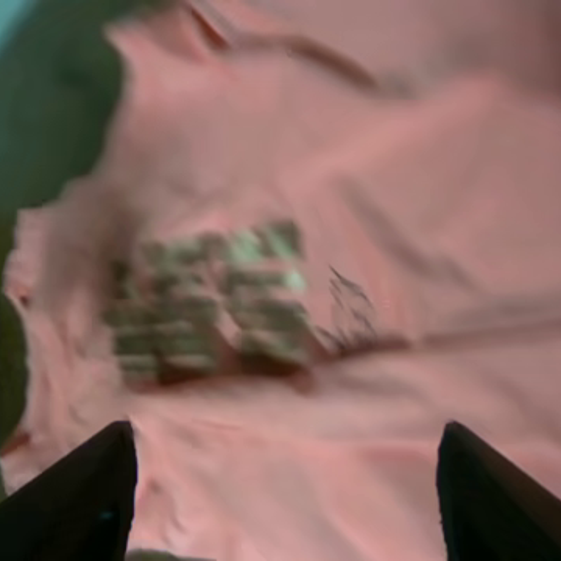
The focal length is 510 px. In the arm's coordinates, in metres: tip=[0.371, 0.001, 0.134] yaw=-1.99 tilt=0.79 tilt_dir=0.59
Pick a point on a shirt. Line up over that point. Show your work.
Shirt: at (541, 312)
Going straight down, the gripper lands at: (515, 356)
Offset right in the picture ≈ 0.009 m
Offset up in the picture ≈ 0.018 m
Picture right, in the arm's axes = (cos(yaw), sin(yaw)) = (cos(-1.99), sin(-1.99)) = (-0.407, -0.913)
Picture up, in the arm's axes = (-sin(yaw), cos(yaw)) = (0.913, -0.407)
Move = offset right * picture right + offset up * picture up = 0.009 * (-0.407, -0.913) + 0.018 * (0.913, -0.407) = (0.013, -0.016) m
Goal = tip + move = (0.371, 0.001) + (0.013, -0.016) = (0.384, -0.015) m
Distance to move = sqrt(0.013^2 + (-0.016)^2) = 0.021 m
Lined up before moving (within 0.02 m)? 0.021 >= 0.02, so no
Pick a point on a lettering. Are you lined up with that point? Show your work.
Lettering: at (208, 296)
Going straight down, the gripper lands at: (515, 356)
Offset right in the picture ≈ -0.187 m
Offset up in the picture ≈ 0.013 m
Picture right, in the arm's axes = (cos(yaw), sin(yaw)) = (cos(-1.99), sin(-1.99)) = (-0.407, -0.913)
Picture up, in the arm's axes = (-sin(yaw), cos(yaw)) = (0.913, -0.407)
Move = offset right * picture right + offset up * picture up = -0.187 * (-0.407, -0.913) + 0.013 * (0.913, -0.407) = (0.088, 0.165) m
Goal = tip + move = (0.371, 0.001) + (0.088, 0.165) = (0.459, 0.166) m
Distance to move = sqrt(0.088^2 + 0.165^2) = 0.187 m
Lined up (within 0.02 m)? 0.187 >= 0.02, so no
